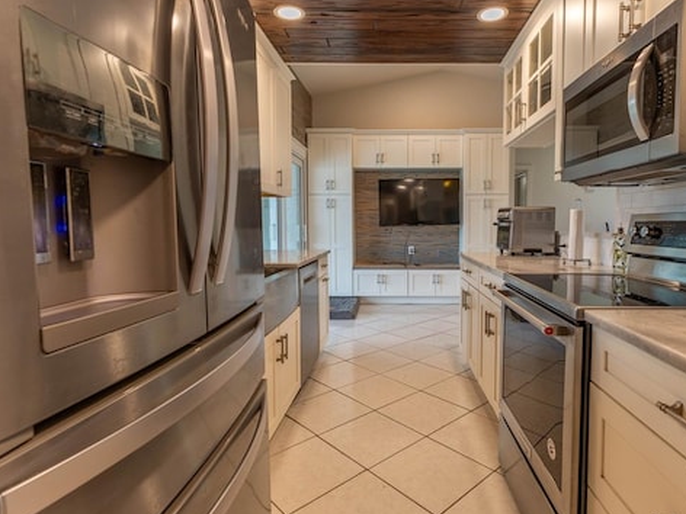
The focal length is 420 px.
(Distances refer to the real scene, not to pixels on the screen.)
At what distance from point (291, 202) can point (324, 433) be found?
331 centimetres

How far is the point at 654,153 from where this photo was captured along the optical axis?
3.72 feet

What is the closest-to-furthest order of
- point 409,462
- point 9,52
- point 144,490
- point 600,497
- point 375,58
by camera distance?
point 9,52 < point 144,490 < point 600,497 < point 409,462 < point 375,58

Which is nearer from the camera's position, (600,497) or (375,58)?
(600,497)

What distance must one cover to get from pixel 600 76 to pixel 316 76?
13.5ft

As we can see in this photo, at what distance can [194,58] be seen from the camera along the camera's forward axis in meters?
0.83

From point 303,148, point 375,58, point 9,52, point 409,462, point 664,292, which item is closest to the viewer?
point 9,52

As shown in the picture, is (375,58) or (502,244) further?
(375,58)

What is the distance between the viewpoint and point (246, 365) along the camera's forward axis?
1.14m

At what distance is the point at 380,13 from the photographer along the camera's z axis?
2.76 meters

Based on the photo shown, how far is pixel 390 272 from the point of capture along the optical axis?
5.35 meters

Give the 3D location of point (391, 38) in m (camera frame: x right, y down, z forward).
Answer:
(0.39, -1.71, 3.19)

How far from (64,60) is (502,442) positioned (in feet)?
6.46

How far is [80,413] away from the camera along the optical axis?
2.01 ft

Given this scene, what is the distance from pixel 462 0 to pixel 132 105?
8.24ft

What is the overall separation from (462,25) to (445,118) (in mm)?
2685

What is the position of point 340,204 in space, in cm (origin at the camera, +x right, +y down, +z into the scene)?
(0, -69, 539)

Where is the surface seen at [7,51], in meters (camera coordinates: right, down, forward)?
(-0.37, -0.23, 0.51)

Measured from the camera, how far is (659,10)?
48.3 inches

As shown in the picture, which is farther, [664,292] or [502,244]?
[502,244]

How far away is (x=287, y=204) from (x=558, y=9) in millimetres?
3438

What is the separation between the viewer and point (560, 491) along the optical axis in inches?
46.1

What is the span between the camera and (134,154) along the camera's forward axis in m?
0.74
